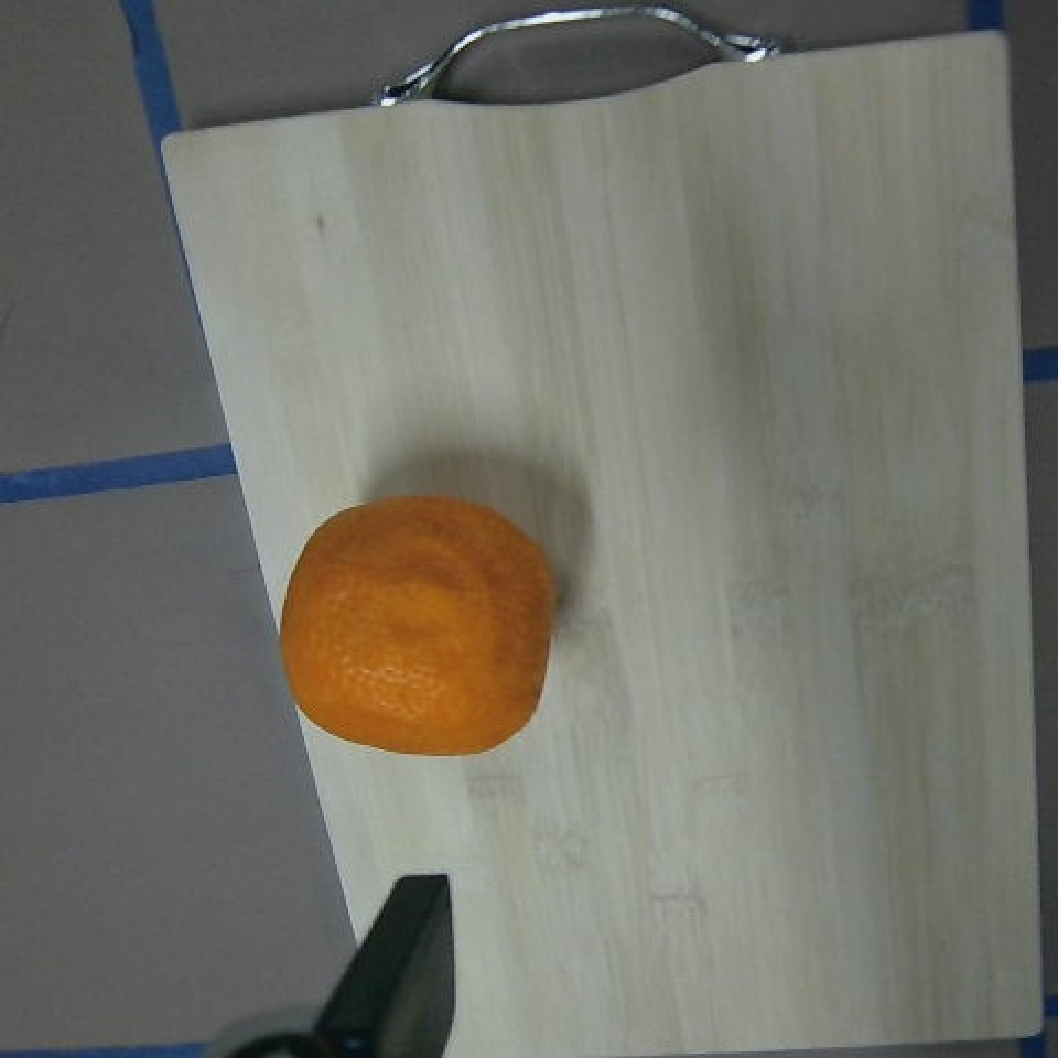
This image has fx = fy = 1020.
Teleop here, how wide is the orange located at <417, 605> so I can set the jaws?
2.7 in

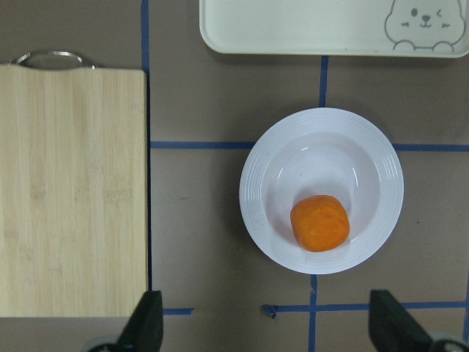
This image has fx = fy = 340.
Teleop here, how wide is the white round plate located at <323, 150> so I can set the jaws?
8.7 in

